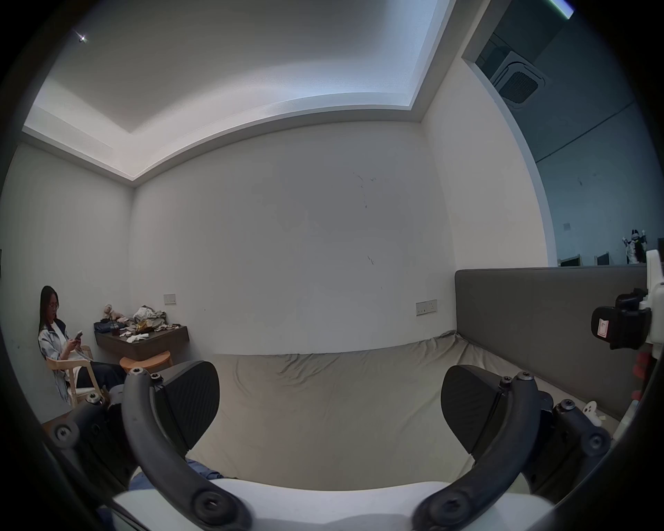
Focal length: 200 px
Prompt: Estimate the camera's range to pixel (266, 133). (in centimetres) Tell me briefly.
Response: Pixel (266, 133) lies at roughly 142.0 cm from the camera.

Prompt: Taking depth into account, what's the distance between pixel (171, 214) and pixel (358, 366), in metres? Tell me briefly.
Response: A straight line from pixel (171, 214) to pixel (358, 366) would be 2.033 m long.

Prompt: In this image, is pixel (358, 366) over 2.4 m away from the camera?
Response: no

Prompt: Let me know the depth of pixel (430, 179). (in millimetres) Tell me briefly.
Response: The estimated depth of pixel (430, 179) from the camera is 1365 mm.

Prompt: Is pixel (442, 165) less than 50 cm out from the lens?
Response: no

